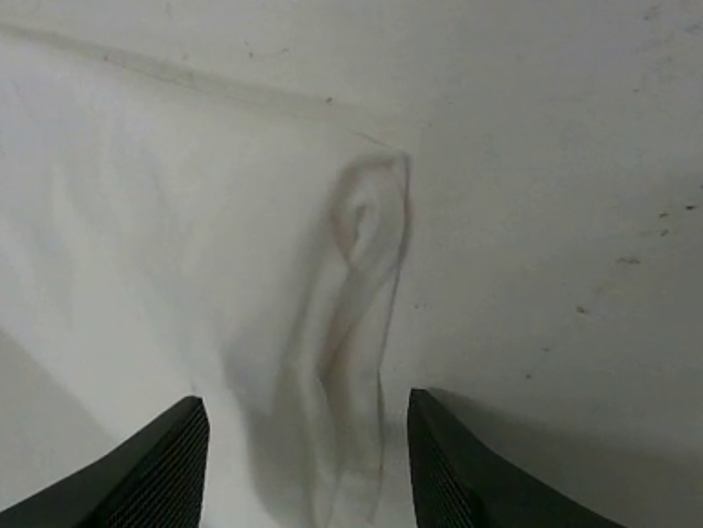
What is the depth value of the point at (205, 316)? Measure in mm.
179 millimetres.
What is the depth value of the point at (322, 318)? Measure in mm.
153 millimetres.
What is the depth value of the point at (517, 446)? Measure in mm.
136 millimetres.
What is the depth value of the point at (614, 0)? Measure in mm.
111 millimetres.
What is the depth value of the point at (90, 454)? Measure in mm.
275 millimetres.
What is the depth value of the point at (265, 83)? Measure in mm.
168 millimetres.
